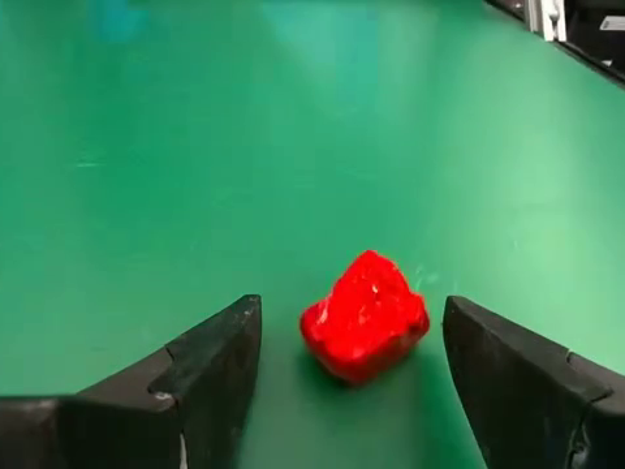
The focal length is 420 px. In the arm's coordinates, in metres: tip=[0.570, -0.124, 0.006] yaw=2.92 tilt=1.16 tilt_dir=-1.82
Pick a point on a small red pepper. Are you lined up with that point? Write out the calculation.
Small red pepper: pixel (366, 317)
Going straight down, the gripper lands at: (357, 313)
Error right in the picture ≈ 0.001 m
Error up in the picture ≈ -0.006 m
Picture right, in the arm's axes = (cos(yaw), sin(yaw)) = (cos(2.92), sin(2.92)) = (-0.976, 0.220)
Picture up, in the arm's axes = (-sin(yaw), cos(yaw)) = (-0.220, -0.976)
Move = error right × picture right + error up × picture up = 0.001 × (-0.976, 0.220) + (-0.006) × (-0.220, -0.976) = (0.000, 0.006) m
New position = tip + move = (0.570, -0.124) + (0.000, 0.006) = (0.570, -0.118) m
Length of the move = √(0.000² + 0.006²) = 0.006 m
Lined up (within 0.02 m)? 0.006 < 0.02, so yes
